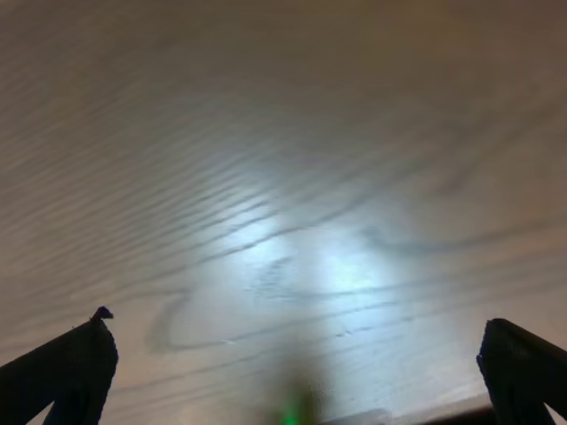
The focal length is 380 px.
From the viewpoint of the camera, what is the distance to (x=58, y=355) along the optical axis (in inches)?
2.99

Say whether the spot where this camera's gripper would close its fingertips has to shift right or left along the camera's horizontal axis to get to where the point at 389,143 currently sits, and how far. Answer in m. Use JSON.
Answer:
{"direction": "right", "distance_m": 0.055}

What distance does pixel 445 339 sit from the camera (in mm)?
270

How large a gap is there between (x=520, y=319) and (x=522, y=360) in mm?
219

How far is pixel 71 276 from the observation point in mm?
258

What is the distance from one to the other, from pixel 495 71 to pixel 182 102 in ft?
0.522

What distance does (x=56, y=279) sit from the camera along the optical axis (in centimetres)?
25.9

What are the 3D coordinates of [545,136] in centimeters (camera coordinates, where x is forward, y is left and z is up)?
(19.9, -14.0, 4.1)

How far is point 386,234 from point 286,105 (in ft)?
0.321

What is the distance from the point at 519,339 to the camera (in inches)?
3.16

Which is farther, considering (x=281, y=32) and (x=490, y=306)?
(x=490, y=306)

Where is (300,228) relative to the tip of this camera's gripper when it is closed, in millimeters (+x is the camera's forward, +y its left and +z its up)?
(138, -8, 25)

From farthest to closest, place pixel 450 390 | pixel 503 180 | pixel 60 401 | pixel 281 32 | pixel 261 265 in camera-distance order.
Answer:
pixel 450 390, pixel 261 265, pixel 503 180, pixel 281 32, pixel 60 401

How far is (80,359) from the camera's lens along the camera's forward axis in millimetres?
83

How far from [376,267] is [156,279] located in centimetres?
14.4

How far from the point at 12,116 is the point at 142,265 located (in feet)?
0.362

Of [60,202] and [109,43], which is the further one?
[60,202]

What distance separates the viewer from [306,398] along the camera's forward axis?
0.305 m

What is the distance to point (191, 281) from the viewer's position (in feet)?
0.837

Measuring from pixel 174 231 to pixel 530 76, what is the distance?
213mm

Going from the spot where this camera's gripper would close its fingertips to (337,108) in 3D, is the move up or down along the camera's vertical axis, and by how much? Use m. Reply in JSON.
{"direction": "up", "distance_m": 0.089}

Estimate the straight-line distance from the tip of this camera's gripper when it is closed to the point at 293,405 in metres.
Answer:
0.247

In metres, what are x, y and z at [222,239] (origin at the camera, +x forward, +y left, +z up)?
(0.239, 0.037, -0.016)

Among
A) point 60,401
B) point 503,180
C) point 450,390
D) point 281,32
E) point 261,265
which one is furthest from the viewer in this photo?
point 450,390

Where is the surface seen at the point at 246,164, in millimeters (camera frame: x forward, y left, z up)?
(215, 21, 27)

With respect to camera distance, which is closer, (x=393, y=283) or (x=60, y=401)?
(x=60, y=401)

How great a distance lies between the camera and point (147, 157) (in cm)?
21.6
